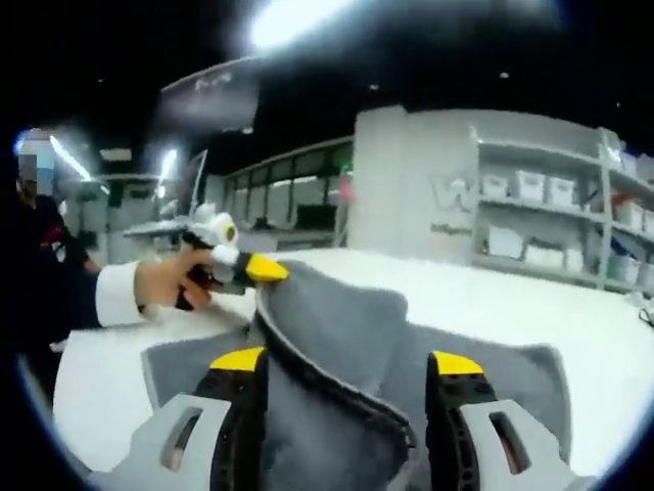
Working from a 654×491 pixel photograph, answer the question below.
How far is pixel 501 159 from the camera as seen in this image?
1.673m

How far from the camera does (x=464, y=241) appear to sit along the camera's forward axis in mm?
2199

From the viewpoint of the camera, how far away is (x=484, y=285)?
53.6 cm

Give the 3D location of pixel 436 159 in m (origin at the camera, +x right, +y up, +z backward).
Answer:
(1.172, 1.151, -2.258)

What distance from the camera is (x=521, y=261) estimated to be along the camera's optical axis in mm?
1540

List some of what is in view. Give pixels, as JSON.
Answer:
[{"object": "raised dark hem", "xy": [317, 373]}]

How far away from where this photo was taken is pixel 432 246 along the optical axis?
94.95 inches

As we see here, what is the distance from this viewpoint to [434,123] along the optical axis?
218.7 centimetres

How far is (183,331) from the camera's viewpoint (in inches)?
8.98

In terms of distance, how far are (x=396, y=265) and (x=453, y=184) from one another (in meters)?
1.986

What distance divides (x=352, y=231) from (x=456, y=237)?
4.288 ft

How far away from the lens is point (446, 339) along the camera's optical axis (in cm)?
24.9

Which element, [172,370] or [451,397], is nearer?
[451,397]

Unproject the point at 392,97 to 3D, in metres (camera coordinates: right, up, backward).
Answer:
(0.717, 2.109, -2.308)

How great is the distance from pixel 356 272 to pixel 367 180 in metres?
2.250

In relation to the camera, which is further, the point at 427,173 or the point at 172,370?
the point at 427,173

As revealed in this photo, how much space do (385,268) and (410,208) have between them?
2.001m

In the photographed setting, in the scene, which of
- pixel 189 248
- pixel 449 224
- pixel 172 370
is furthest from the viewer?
pixel 449 224
